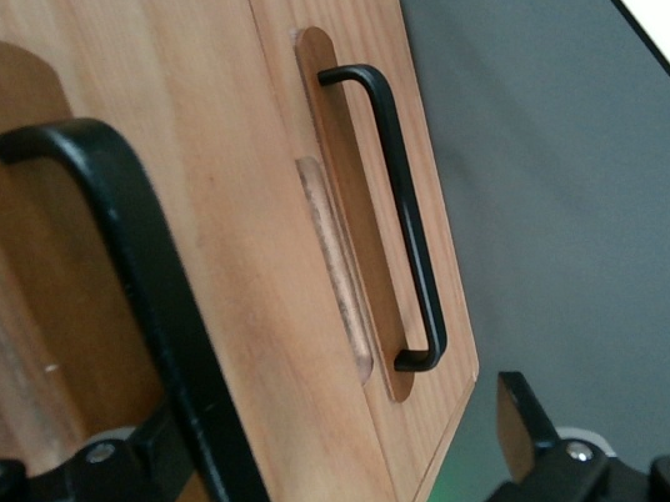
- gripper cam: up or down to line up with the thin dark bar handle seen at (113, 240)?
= up
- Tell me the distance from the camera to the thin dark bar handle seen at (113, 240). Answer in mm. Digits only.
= 98
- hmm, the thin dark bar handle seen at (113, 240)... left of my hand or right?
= left
